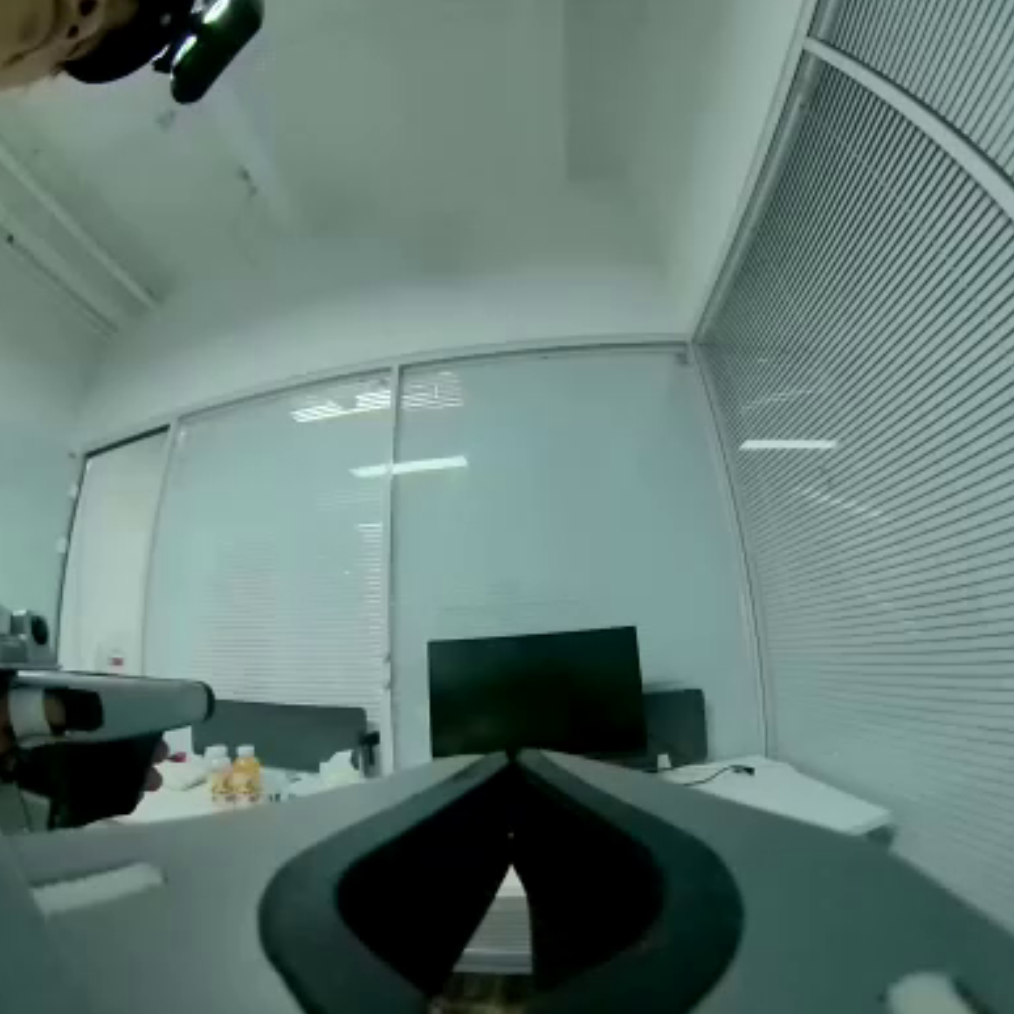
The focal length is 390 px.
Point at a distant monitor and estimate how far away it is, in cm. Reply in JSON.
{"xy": [535, 693], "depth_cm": 117.7}
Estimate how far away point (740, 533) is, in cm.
136.5
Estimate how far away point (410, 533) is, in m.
1.487
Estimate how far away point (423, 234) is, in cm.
146.3
